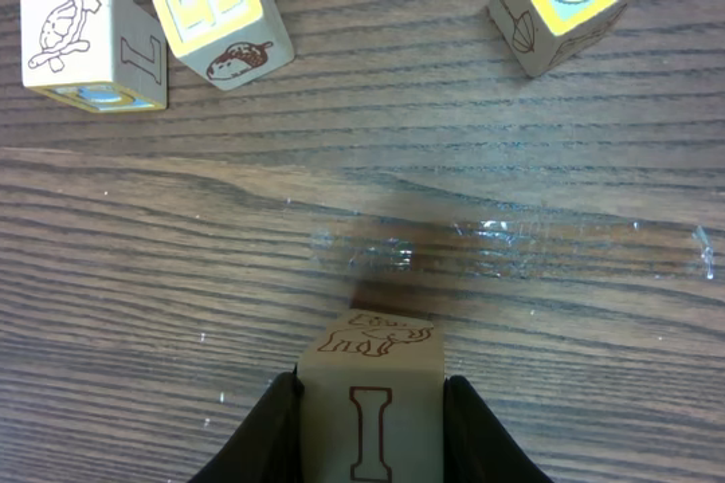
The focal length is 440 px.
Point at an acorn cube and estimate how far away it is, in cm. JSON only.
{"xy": [223, 42], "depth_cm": 12.8}
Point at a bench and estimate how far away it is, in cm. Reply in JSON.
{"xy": [659, 350], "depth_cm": 14.0}
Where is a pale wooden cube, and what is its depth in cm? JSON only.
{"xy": [371, 369], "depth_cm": 8.4}
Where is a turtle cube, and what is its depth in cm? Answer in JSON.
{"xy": [93, 55], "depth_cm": 13.1}
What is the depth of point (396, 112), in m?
0.15
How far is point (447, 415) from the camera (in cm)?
8.4
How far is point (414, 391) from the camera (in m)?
0.08
